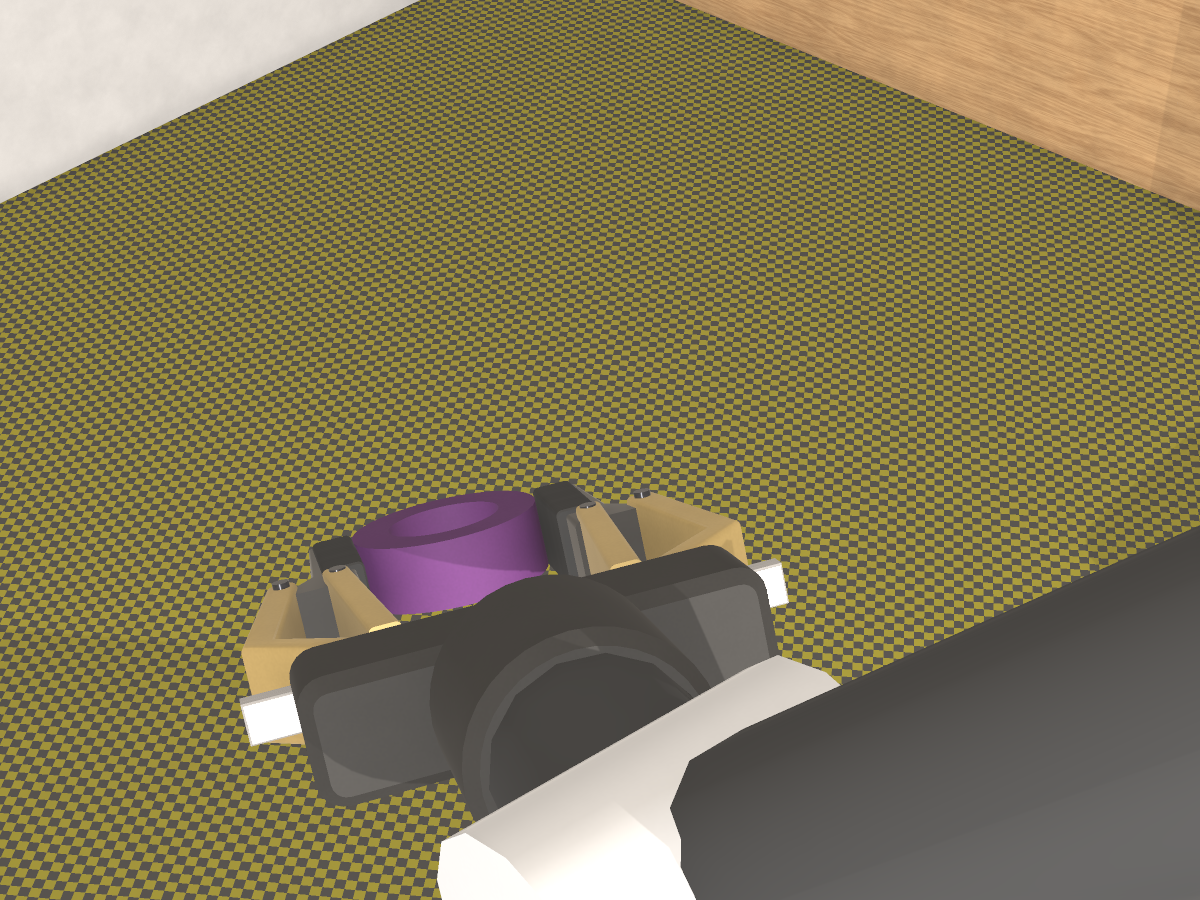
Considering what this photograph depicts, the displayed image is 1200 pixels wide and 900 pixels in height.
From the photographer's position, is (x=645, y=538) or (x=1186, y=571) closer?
(x=1186, y=571)

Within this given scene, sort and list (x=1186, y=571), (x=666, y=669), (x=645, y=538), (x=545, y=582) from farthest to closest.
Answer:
(x=645, y=538)
(x=545, y=582)
(x=666, y=669)
(x=1186, y=571)

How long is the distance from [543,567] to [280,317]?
221.4 cm

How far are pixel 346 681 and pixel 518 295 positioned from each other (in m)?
2.347

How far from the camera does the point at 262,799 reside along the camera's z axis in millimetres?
2070

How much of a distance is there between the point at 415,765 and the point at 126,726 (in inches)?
70.96

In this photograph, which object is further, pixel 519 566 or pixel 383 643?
pixel 519 566

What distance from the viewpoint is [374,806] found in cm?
206.0

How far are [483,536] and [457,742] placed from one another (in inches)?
6.37

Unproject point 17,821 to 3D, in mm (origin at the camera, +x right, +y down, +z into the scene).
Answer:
(-598, 381, 2055)

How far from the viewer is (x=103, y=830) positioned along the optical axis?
80.44 inches

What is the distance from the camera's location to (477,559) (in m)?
0.545

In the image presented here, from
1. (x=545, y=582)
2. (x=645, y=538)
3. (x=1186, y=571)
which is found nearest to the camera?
(x=1186, y=571)

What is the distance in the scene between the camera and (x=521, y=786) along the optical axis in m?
0.349

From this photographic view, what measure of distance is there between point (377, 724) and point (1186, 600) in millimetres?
227

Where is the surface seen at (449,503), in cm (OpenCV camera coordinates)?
(-4.4, 1.6, 58.5)

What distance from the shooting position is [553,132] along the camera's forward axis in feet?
10.128

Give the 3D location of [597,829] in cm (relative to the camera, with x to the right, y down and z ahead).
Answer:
(0.0, 5.5, 29.2)

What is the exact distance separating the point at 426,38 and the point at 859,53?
0.719 m

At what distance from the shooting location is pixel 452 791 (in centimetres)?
207.3

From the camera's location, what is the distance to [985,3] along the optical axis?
116.64 inches

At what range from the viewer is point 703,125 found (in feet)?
10.148
